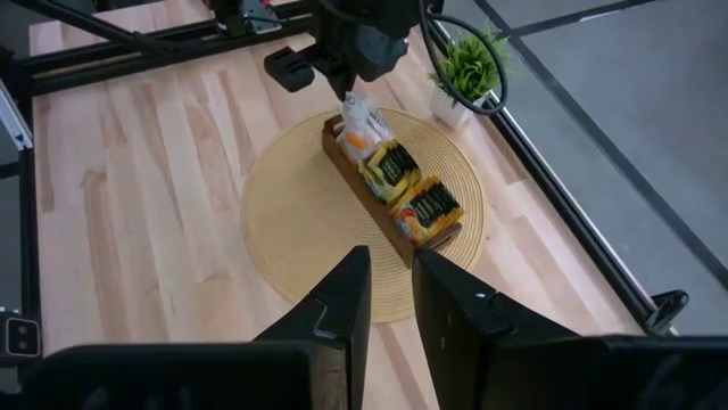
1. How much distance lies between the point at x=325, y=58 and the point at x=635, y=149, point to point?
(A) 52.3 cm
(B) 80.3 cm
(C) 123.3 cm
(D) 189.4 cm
D
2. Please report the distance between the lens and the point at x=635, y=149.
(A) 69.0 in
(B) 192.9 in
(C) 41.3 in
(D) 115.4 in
A
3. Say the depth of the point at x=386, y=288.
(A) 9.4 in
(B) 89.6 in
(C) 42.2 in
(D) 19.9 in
D
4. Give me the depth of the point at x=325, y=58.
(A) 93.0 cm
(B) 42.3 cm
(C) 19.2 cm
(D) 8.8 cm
B
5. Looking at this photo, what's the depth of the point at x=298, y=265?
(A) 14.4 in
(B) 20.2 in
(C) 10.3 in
B
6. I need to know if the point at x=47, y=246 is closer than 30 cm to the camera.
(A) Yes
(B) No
B
